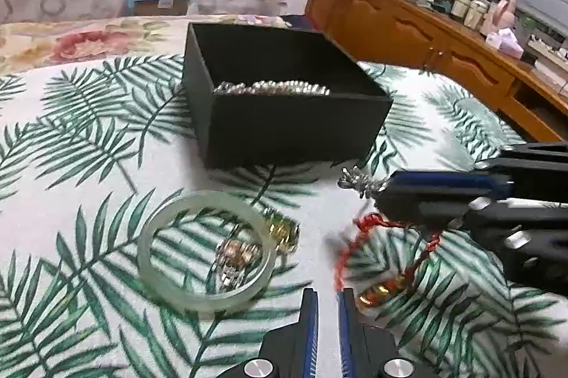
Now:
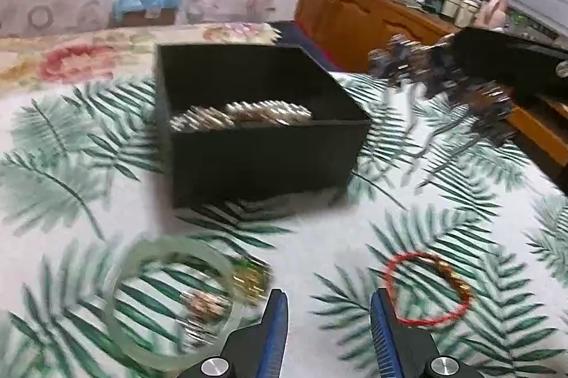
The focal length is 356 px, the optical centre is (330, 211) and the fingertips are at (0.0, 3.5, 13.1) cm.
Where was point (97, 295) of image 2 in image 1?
[132, 243]
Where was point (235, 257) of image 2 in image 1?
[266, 213]
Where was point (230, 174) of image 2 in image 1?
[259, 141]
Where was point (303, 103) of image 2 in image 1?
[325, 84]
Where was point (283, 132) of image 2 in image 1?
[314, 103]
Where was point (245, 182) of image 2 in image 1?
[273, 150]
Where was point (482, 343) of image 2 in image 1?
[491, 305]
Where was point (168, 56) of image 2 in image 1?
[200, 33]
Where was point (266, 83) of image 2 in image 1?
[290, 64]
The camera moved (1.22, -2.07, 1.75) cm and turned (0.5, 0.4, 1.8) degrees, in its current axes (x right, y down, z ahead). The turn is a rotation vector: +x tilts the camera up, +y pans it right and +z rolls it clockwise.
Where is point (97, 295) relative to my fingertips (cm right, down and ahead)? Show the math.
In image 1: (132, 243)
Lens distortion: too large to triangulate
Estimated depth ≈ 14.5 cm
Right of the camera ≈ -11.6 cm
Down from the camera ≈ 4.1 cm
From the fingertips = (right, down, depth) − fingertips = (-11.6, 4.1, 14.5) − (0.0, 3.5, 13.1) = (-11.6, 0.6, 1.4) cm
Between the fingers? no
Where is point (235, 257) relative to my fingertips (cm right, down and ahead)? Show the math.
In image 1: (266, 213)
Lens distortion: small
Without the rotation = (266, 213) rotated by (-0.5, -0.4, -1.8) degrees = (264, 218)
Disparity in y = 218 − 257 = -39 px
Pixels from centre = 218 − 211 = 7 px
Depth = (focal length × move down − pixels from centre × move ahead) ÷ disparity = (356 × (-2.07) − 7 × 1.75) ÷ (-39) = (-736.92 − 12.25) ÷ (-39) = -749.17 ÷ (-39) = 19.2 cm
Right of the camera ≈ -5.3 cm
Down from the camera ≈ 2.5 cm
From the fingertips = (right, down, depth) − fingertips = (-5.3, 2.5, 19.2) − (0.0, 3.5, 13.1) = (-5.3, -1.0, 6.1) cm
Between the fingers? no
